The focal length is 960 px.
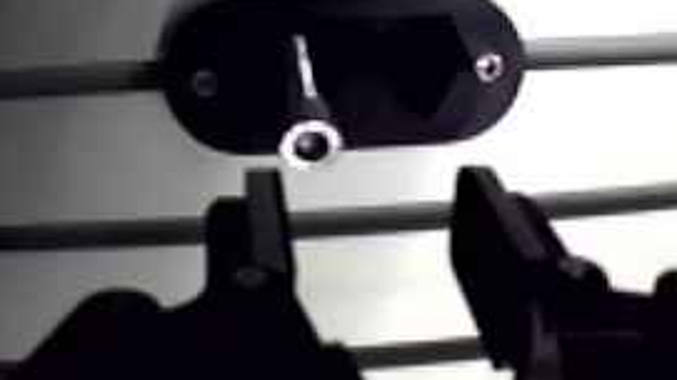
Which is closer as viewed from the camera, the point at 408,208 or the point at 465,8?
the point at 465,8

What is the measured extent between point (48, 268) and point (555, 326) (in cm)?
20.5

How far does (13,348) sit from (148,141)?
0.287ft

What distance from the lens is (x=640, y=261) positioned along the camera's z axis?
31.6 cm

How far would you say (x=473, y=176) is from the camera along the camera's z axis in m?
0.18

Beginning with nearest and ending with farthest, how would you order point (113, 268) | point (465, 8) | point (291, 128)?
point (291, 128), point (465, 8), point (113, 268)

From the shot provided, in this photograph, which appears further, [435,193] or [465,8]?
[435,193]

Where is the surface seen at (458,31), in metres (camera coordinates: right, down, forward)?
(0.033, -0.043, 0.260)

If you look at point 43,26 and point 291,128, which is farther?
point 43,26

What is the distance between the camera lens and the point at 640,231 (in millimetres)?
312

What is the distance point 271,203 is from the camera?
0.532 feet

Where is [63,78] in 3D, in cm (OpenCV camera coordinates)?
(-8.2, -3.3, 27.8)

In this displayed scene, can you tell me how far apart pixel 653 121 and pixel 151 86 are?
0.521 feet

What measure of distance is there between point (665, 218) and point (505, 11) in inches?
3.69

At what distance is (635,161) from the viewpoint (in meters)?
0.30

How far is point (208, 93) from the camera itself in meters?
0.27

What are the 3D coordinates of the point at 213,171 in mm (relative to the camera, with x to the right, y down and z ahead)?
(-37, -6, 286)

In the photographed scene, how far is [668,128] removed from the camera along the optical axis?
29.9cm

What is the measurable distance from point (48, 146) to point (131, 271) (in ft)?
0.16

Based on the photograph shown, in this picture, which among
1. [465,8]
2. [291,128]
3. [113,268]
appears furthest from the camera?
[113,268]

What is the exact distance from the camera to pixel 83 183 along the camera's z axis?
0.931ft

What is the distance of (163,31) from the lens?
0.27 metres

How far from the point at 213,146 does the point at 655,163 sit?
0.14m
